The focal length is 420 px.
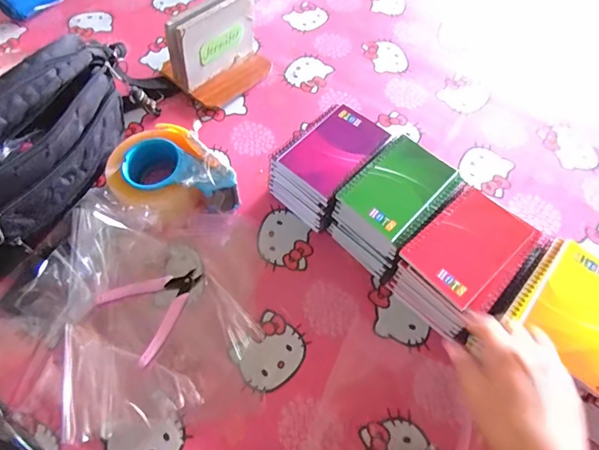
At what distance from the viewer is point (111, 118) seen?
510 millimetres

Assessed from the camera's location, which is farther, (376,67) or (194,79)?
(376,67)

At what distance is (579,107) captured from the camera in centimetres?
69.7

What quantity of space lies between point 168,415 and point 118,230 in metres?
0.219

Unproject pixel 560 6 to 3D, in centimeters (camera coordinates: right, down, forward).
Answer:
(55.8, -47.3, 91.7)

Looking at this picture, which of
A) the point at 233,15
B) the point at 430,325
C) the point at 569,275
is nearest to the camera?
the point at 569,275

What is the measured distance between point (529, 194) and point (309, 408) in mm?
420

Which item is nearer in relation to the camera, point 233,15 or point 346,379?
point 346,379

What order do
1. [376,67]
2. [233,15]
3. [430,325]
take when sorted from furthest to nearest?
1. [376,67]
2. [233,15]
3. [430,325]

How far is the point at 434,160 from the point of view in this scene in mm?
511

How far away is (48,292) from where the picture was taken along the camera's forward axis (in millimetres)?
462

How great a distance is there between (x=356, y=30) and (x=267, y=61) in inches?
7.23

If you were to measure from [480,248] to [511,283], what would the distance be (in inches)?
1.79

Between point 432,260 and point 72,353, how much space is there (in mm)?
408

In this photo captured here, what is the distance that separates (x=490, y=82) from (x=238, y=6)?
17.09 inches

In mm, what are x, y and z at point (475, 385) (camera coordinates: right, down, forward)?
(132, 121, 338)

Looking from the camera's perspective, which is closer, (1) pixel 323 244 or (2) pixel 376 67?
(1) pixel 323 244

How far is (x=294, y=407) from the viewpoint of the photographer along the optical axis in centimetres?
46.3

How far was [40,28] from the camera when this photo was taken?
2.316ft

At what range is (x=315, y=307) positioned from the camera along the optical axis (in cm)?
51.3

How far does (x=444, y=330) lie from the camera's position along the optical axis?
0.504 metres

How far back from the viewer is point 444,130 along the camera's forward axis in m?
0.653

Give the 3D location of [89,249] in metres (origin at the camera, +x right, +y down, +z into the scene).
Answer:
(-0.252, 0.029, 0.483)
